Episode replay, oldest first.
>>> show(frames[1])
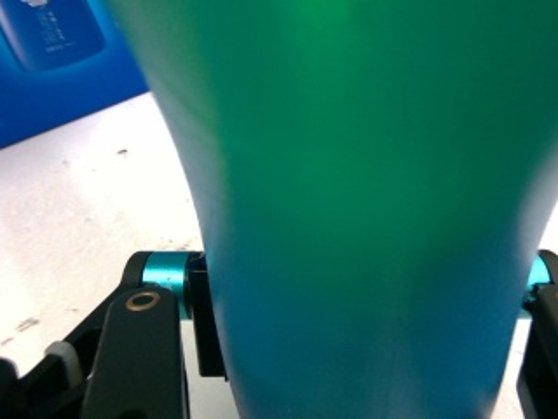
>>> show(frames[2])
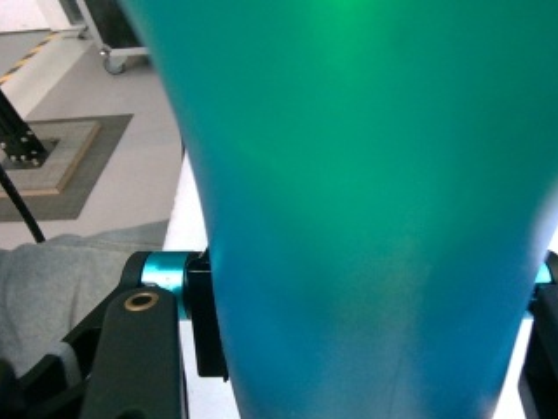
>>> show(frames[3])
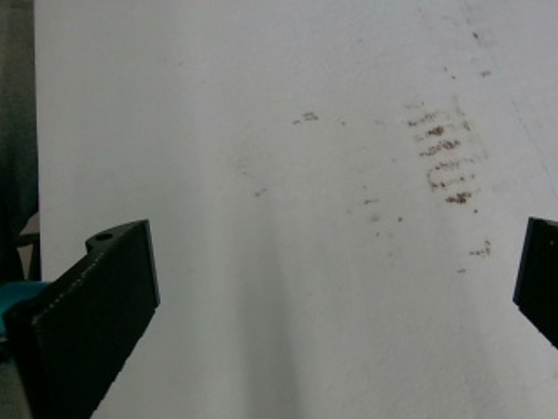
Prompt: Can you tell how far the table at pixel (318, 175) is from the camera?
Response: ~22.7 centimeters

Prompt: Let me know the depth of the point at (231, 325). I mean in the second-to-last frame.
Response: ~7.2 centimeters

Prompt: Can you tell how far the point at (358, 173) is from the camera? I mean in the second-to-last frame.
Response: ~4.7 centimeters

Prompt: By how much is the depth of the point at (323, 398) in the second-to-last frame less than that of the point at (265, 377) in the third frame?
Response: 12.3 centimeters

